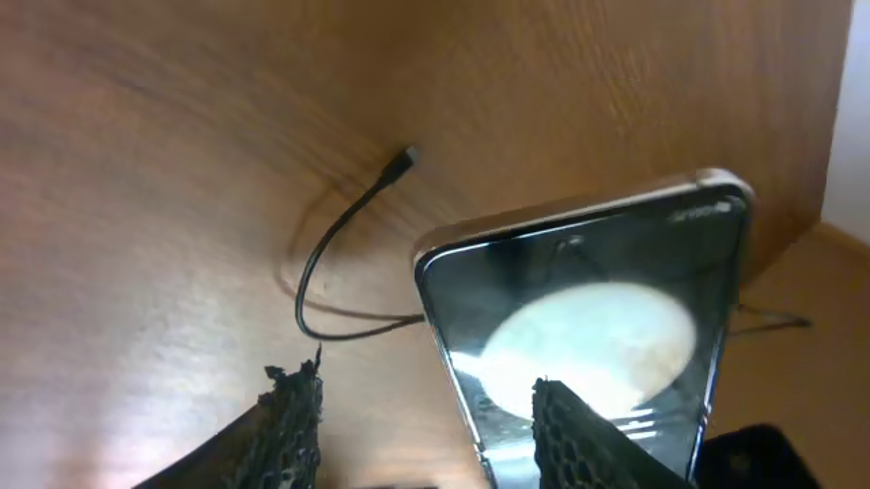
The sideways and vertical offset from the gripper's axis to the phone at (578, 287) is 3.3 cm to the right and 2.0 cm up.
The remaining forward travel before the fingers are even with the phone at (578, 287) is 1.5 cm.
